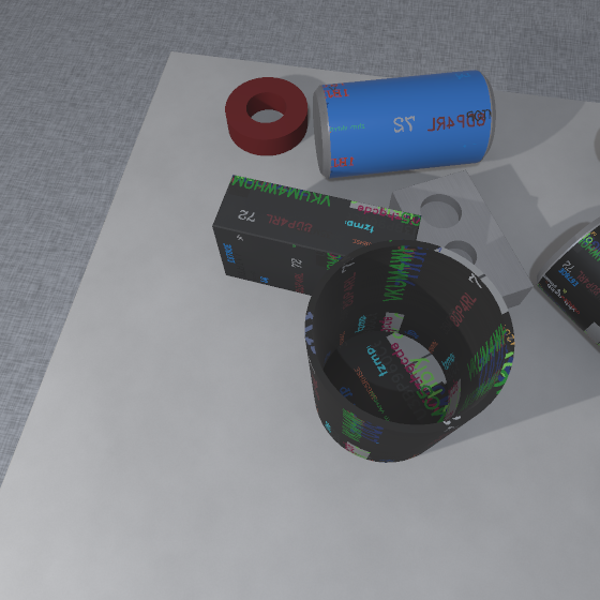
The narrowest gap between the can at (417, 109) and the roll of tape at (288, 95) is 0.007 meters.
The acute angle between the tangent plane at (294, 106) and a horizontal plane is 0 degrees.
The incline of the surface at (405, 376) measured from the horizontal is 0 degrees.
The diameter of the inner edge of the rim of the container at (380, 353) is 0.092 meters.
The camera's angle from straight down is 26 degrees.
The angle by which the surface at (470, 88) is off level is 5 degrees.
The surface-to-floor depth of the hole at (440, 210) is 0.009 meters.
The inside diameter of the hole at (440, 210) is 0.029 meters.
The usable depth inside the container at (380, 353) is 0.102 meters.
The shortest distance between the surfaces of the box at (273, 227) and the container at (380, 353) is 0.007 meters.
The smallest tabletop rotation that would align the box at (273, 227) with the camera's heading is 73 degrees.
